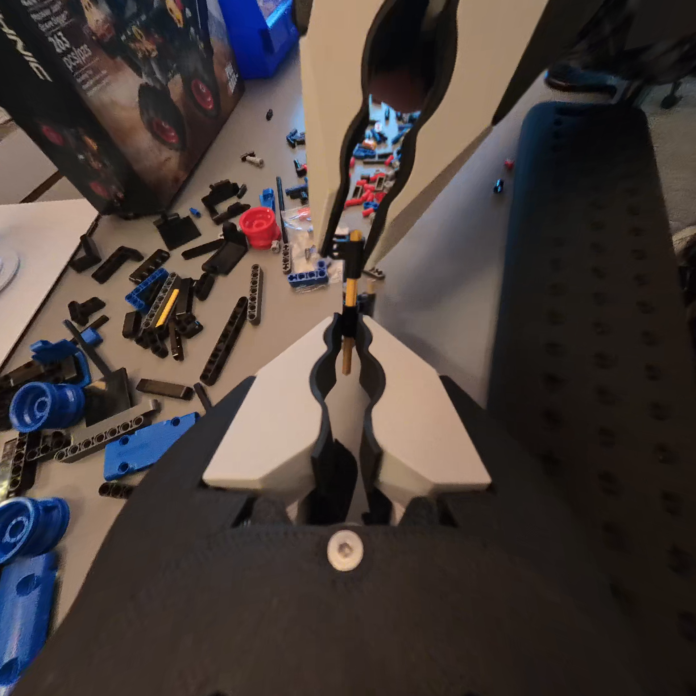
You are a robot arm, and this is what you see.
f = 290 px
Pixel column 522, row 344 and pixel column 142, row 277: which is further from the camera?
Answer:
pixel column 142, row 277
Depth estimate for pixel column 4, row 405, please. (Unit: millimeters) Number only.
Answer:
195
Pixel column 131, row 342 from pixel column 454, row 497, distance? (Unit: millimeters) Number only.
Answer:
252
